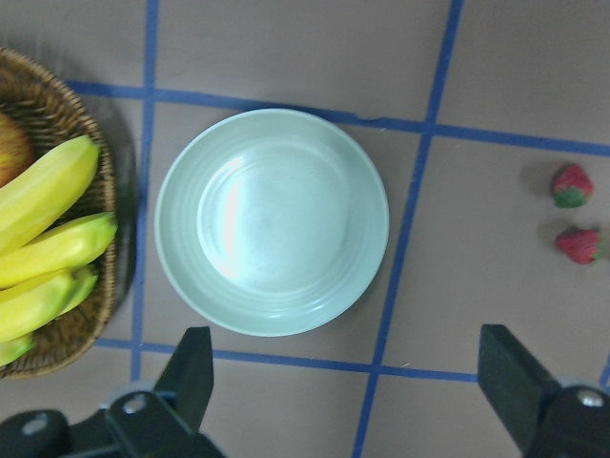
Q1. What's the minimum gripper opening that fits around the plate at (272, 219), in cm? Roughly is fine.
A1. 20

